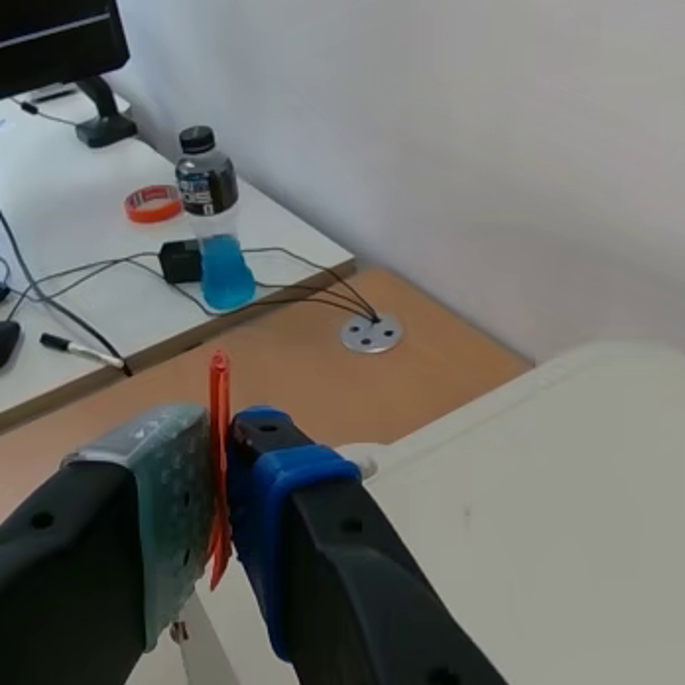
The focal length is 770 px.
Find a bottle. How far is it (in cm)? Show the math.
Pixel: (207, 174)
Edge pixels: (194, 126), (235, 307)
Size in pixels = √((235 - 194)² + (307 - 126)²) = 186 px
True size ≈ 22.7 cm
Depth = focal length × true size / size in pixels = 770 × 22.7 / 186 = 94.0 cm
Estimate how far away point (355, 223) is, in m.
1.051
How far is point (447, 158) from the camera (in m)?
0.826
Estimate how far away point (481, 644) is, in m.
0.376
